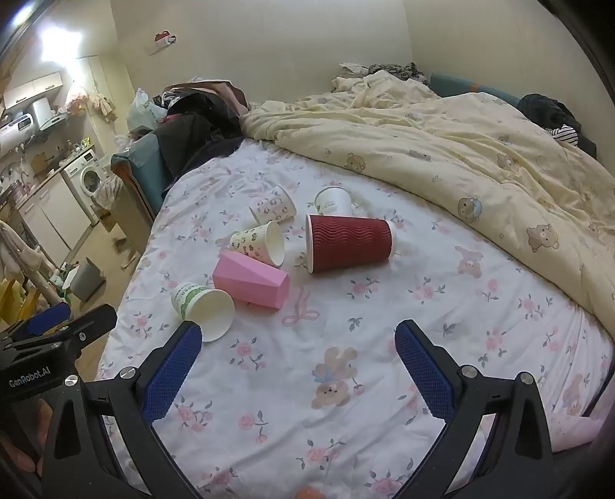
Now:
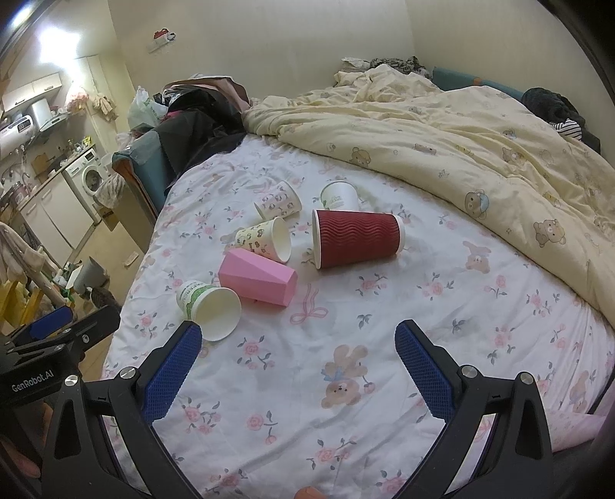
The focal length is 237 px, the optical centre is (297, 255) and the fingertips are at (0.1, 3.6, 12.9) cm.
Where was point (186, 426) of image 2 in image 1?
[179, 425]
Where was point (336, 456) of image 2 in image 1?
[326, 456]
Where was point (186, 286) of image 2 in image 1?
[181, 288]
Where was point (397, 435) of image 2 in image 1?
[387, 436]
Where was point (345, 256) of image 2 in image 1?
[337, 260]
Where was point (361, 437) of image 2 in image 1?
[351, 437]
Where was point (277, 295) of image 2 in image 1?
[270, 298]
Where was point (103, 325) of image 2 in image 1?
[100, 324]
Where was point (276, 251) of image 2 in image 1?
[270, 255]
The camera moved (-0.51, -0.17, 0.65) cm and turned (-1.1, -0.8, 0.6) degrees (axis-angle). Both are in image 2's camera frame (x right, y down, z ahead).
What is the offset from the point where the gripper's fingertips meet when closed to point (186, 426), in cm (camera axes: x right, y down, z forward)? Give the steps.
Match in image 1: (179, 425)
Lens distortion: too large to triangulate
Depth ~ 20.2 cm
Right of the camera ~ -13.1 cm
Down from the camera ~ 20.3 cm
Offset = (right, down, depth) - fingertips = (-13.1, 20.3, 20.2) - (0.1, 3.6, 12.9) = (-13.2, 16.7, 7.3) cm
Between the fingers? no
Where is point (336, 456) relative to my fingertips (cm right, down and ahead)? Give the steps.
Match in image 1: (326, 456)
Lens distortion: too large to triangulate
Depth ~ 16.1 cm
Right of the camera ~ 3.7 cm
Down from the camera ~ 19.0 cm
Offset = (right, down, depth) - fingertips = (3.7, 19.0, 16.1) - (0.1, 3.6, 12.9) = (3.6, 15.4, 3.2) cm
Between the fingers? no
